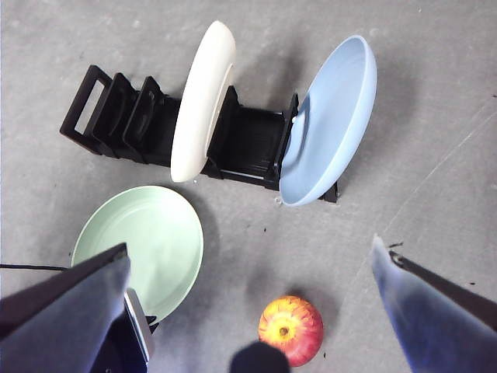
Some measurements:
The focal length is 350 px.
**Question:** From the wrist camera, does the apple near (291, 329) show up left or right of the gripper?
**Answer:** Right.

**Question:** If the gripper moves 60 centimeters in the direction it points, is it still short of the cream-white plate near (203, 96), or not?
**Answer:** No.

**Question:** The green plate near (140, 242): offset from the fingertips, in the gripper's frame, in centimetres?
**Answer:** Left: 16.4 centimeters; down: 18.9 centimeters; forward: 33.0 centimeters.

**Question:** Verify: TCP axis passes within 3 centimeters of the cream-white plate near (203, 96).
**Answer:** No.

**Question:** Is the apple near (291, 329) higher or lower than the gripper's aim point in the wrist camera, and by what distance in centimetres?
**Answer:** Down: 20.2 centimeters.

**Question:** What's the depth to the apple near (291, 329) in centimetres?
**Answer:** 36.9 centimeters.

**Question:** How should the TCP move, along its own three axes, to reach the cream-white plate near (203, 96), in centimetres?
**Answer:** Left: 4.9 centimeters; up: 3.0 centimeters; forward: 23.4 centimeters.

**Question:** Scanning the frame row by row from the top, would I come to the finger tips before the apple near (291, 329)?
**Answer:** Yes.

